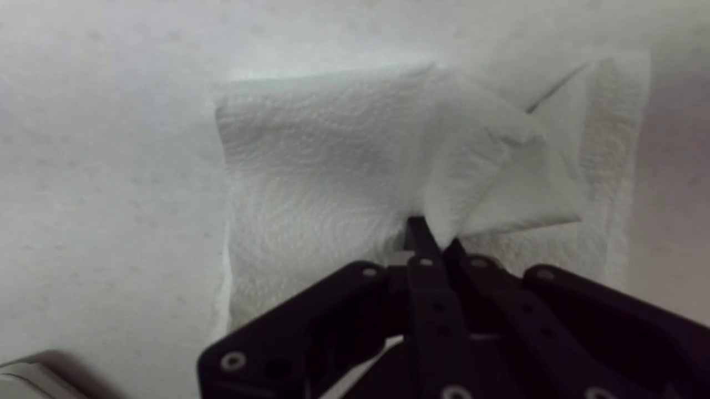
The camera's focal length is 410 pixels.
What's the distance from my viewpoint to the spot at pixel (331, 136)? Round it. The depth is 16 centimeters.
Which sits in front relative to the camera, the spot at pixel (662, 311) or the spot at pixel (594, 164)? The spot at pixel (662, 311) is closer.
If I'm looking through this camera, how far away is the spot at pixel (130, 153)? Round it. I'd say 16 centimeters.
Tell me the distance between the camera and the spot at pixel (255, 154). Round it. About 16 centimeters.
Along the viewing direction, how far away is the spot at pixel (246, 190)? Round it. About 17 centimeters from the camera.
